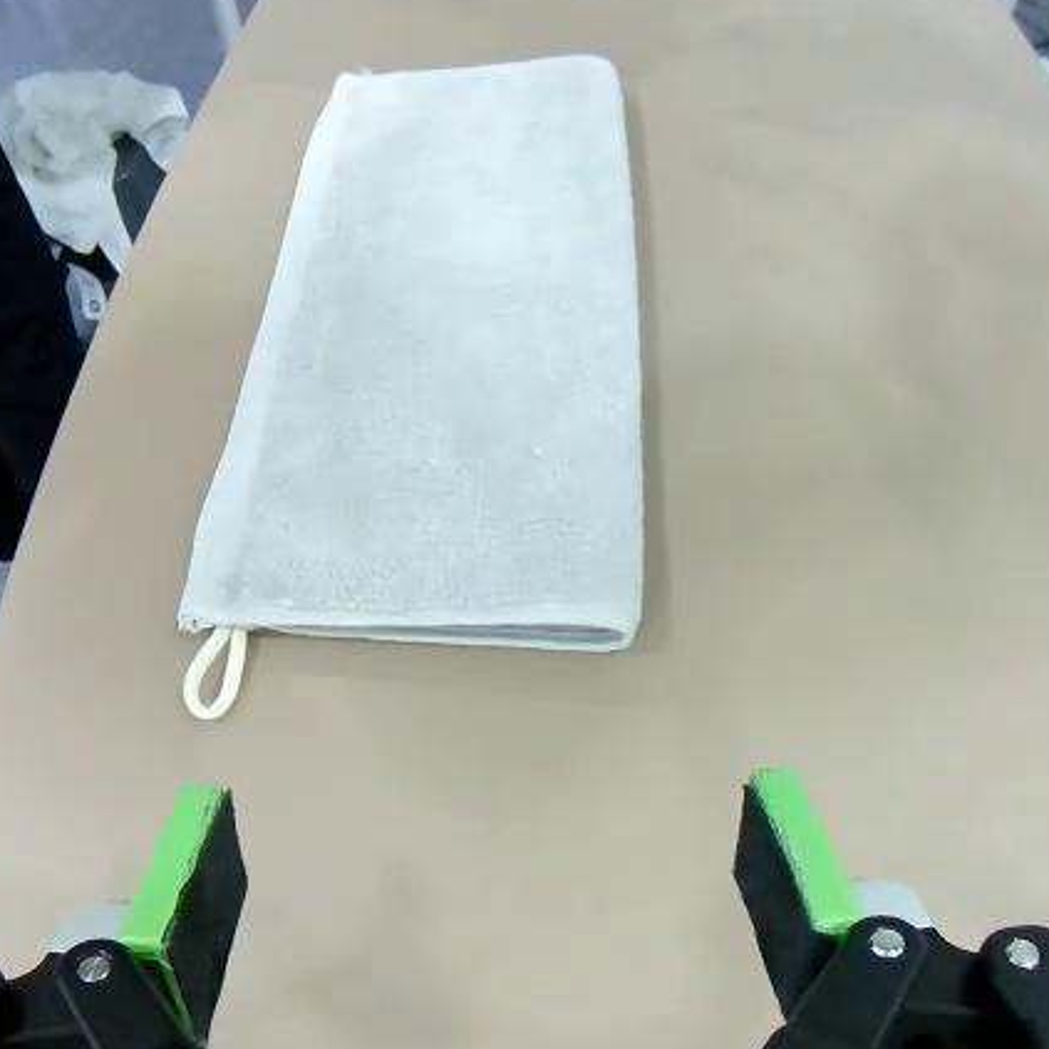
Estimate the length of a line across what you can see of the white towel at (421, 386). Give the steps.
Physical size ≈ 17.8 cm
Endpoints: (239, 396), (640, 375)
Size in the image = √((640 − 239)² + (396 − 375)²) = 402 px
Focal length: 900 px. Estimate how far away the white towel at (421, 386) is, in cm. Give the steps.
Depth = focal length × physical size / size in the image = 900 × 17.8 / 402 = 39.9 cm
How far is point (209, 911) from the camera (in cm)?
11.6
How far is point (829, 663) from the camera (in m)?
0.32
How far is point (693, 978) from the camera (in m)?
0.27
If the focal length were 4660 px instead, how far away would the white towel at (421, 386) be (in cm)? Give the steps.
Depth = focal length × physical size / size in the image = 4660 × 17.8 / 402 = 206.3 cm
